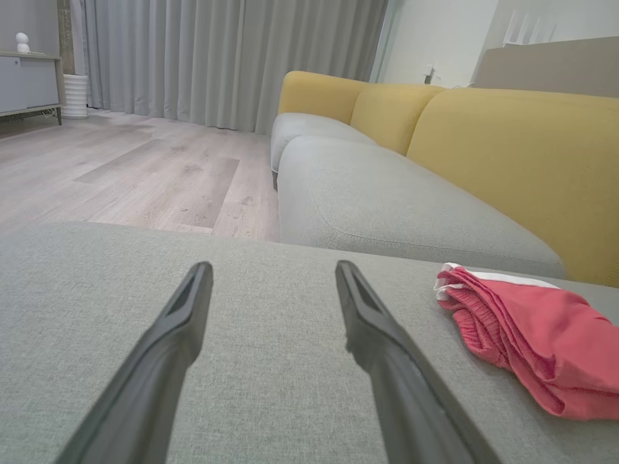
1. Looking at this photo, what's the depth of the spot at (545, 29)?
Maybe 160.7 cm.
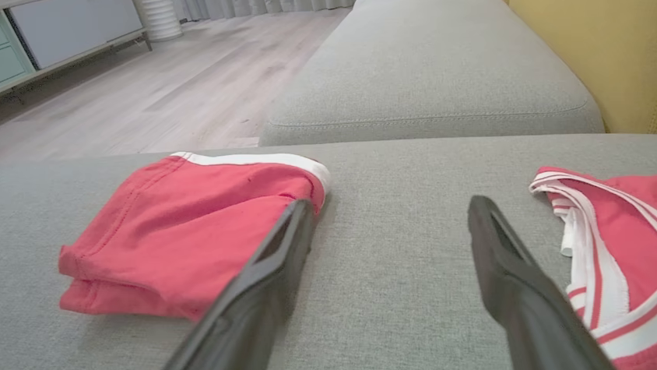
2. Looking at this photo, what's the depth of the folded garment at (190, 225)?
Maybe 27.6 cm.
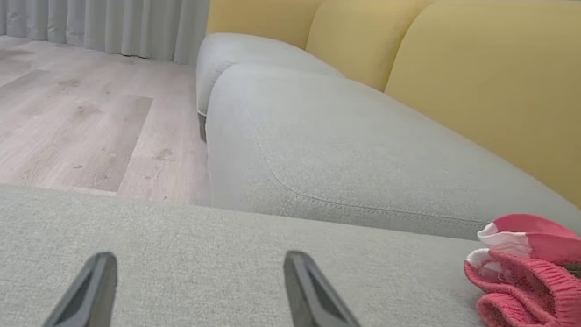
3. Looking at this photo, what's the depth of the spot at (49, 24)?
Maybe 320.4 cm.
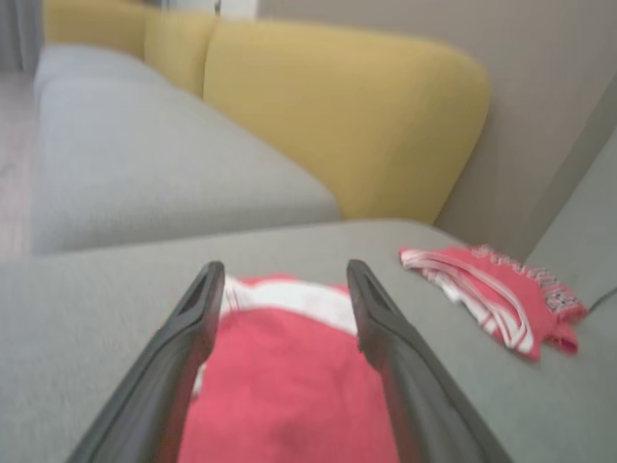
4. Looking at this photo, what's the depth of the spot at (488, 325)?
Maybe 34.1 cm.
